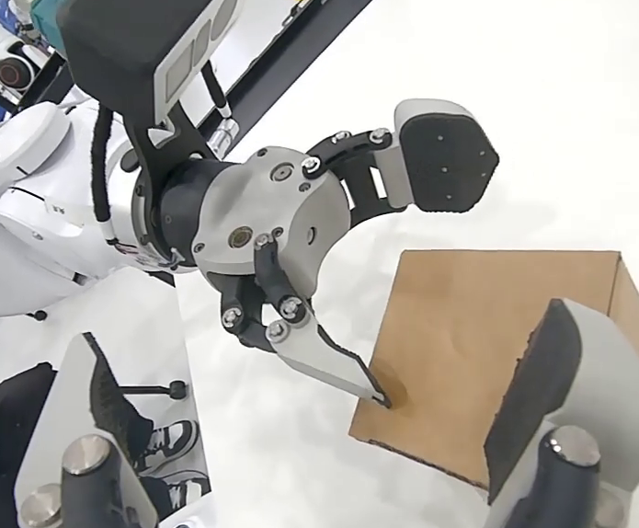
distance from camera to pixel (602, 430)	75 millimeters.
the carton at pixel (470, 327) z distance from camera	164 millimeters.
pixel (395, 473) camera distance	236 millimeters.
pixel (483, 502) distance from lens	203 millimeters.
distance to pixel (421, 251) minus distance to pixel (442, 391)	31 millimeters.
